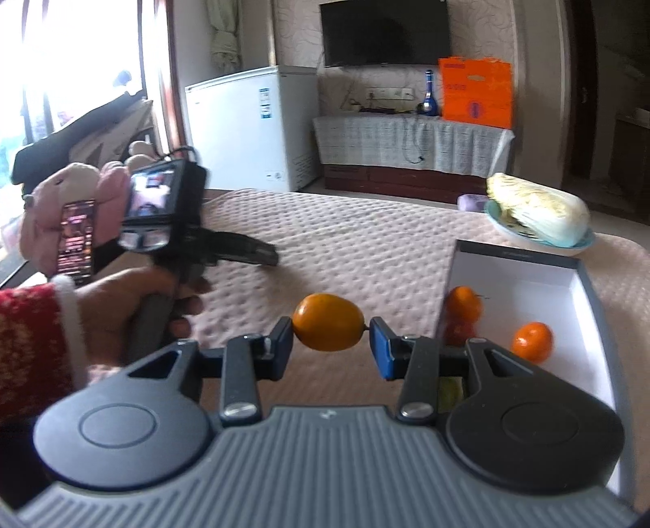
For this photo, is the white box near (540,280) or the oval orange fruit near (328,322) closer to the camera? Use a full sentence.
Of the white box near (540,280) and the oval orange fruit near (328,322), the one in front from the camera's view is the oval orange fruit.
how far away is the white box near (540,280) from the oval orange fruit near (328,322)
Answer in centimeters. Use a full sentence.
The direct distance between the oval orange fruit near (328,322) and the white box near (540,280) works out to 32.0 centimeters.
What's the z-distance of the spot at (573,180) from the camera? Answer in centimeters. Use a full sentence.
The camera is separated from the spot at (573,180) by 211.9 centimeters.
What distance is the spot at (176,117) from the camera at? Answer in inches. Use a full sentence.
The range from the camera to the spot at (176,117) is 77.3 inches.
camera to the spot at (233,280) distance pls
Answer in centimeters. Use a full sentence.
In camera coordinates, the spot at (233,280) has a depth of 37.8 centimeters.
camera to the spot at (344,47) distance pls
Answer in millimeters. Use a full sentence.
From the viewpoint of this photo, the spot at (344,47) is 1805 millimeters away.
